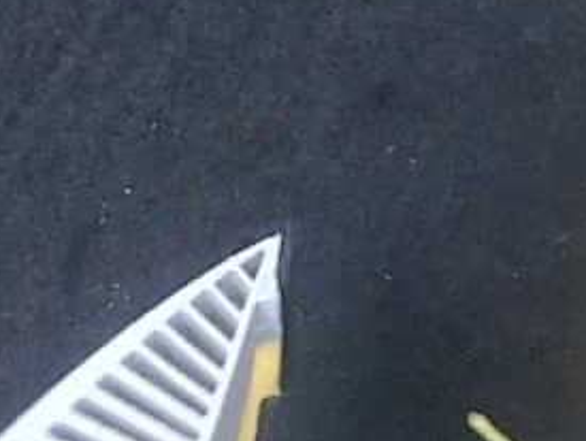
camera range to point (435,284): 18.5 cm
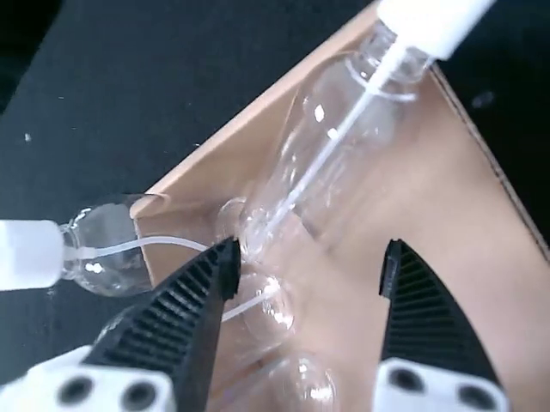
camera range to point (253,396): 22.3 cm
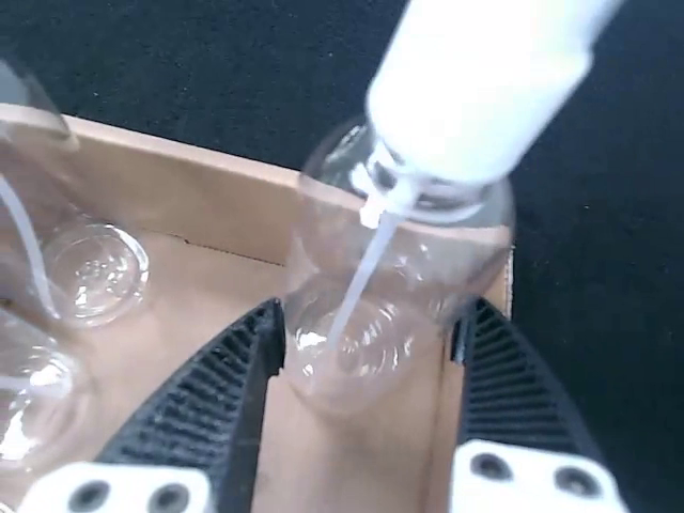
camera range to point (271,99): 20.4 cm
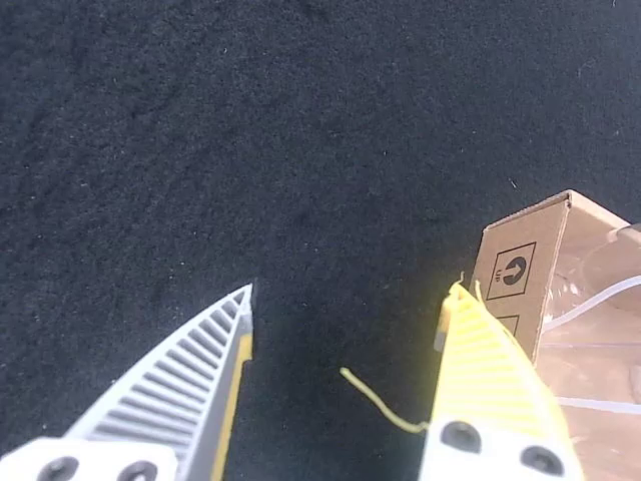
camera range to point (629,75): 28.2 cm
